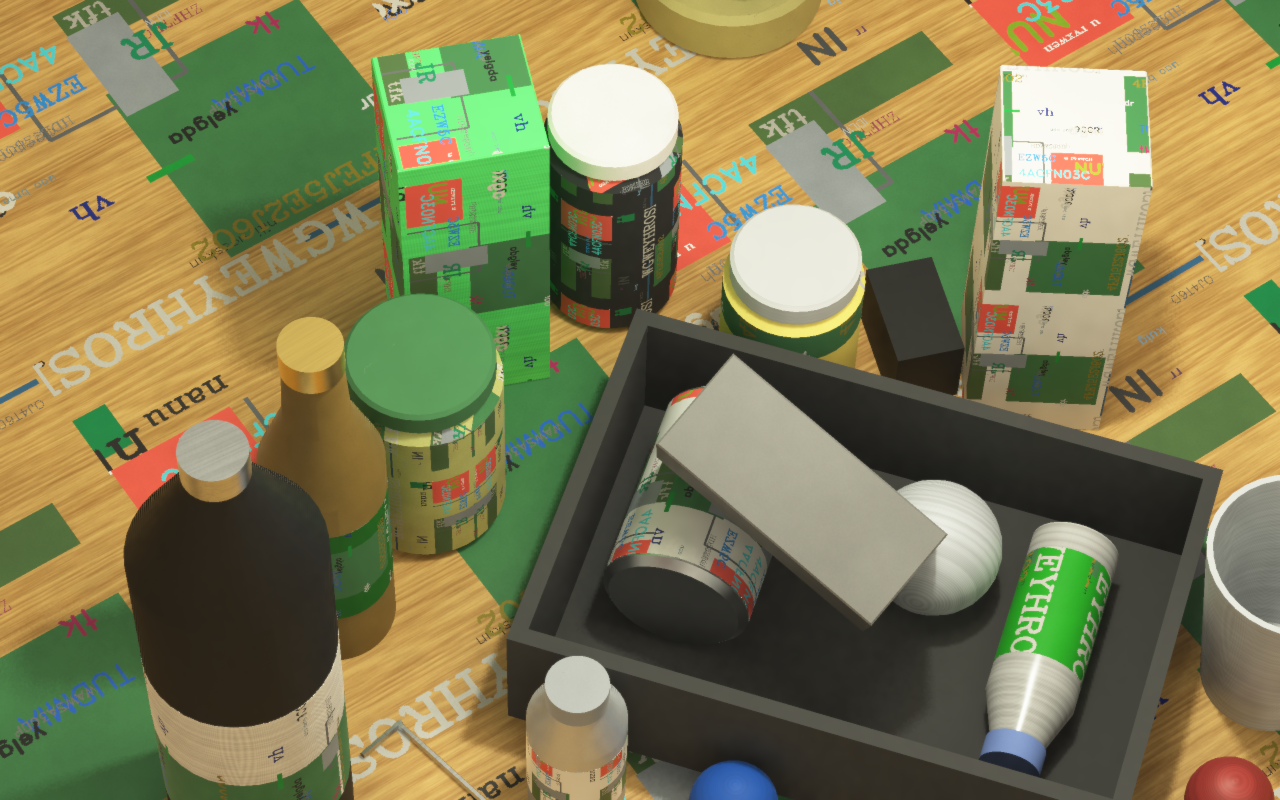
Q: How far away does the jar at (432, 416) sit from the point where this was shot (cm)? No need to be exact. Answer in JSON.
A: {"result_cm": 176}
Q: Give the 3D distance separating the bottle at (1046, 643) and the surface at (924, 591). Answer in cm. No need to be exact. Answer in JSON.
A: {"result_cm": 6}
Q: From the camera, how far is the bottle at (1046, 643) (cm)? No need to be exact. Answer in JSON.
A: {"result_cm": 178}
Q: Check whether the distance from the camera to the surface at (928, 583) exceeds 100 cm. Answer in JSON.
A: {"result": true}
